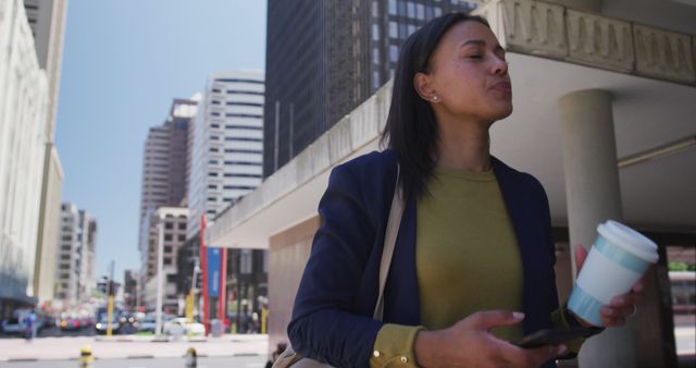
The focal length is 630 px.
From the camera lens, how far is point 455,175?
1639 mm

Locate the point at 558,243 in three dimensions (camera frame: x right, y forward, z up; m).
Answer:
(6.15, 18.52, -1.73)

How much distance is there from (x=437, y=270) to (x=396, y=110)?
547 mm

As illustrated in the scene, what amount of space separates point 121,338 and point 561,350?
37164mm

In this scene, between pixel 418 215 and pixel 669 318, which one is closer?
pixel 418 215

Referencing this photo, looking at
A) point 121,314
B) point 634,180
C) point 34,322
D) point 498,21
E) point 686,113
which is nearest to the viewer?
point 498,21

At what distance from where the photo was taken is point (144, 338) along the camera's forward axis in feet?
117

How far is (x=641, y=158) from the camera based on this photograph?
10844 millimetres

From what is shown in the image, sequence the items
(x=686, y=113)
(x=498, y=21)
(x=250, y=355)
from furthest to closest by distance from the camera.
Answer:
(x=250, y=355)
(x=686, y=113)
(x=498, y=21)

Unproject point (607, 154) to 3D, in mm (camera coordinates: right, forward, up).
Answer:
(3272, 7996, 377)

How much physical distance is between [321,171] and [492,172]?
10199 mm

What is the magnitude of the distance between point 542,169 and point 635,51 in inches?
207

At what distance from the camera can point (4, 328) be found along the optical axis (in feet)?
147

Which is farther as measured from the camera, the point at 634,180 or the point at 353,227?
the point at 634,180

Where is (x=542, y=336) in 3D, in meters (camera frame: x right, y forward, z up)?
(0.36, 1.16, -0.28)

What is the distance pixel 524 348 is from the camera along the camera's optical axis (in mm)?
1179

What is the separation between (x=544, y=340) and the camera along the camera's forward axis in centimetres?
117

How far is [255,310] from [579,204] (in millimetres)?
69492

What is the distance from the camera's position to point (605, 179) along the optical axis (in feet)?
26.0

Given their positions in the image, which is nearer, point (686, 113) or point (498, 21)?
point (498, 21)

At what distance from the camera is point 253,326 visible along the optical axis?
47.5 metres

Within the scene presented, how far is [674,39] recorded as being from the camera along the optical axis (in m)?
7.54

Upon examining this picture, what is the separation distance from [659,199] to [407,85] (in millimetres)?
15369
